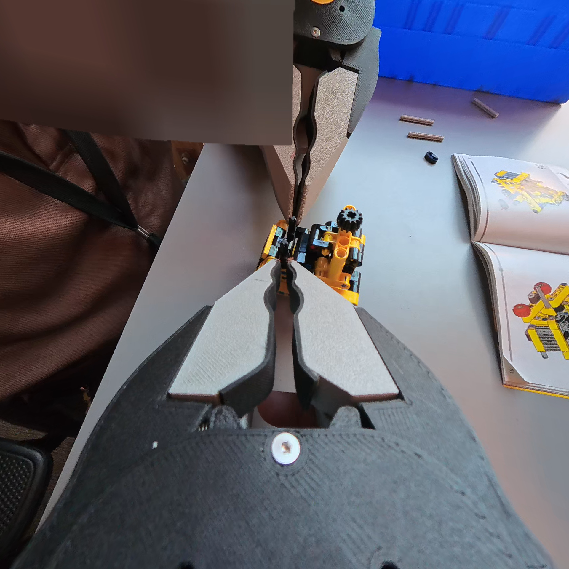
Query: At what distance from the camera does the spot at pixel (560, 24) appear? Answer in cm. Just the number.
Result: 25.4
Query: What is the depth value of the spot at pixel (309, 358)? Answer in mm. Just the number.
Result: 74
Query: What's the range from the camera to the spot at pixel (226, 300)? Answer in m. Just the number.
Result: 0.099
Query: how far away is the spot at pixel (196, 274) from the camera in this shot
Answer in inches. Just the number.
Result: 7.6
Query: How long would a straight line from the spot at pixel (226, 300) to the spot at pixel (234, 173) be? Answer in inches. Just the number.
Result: 7.6
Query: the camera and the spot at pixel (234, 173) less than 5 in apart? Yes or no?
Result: No.
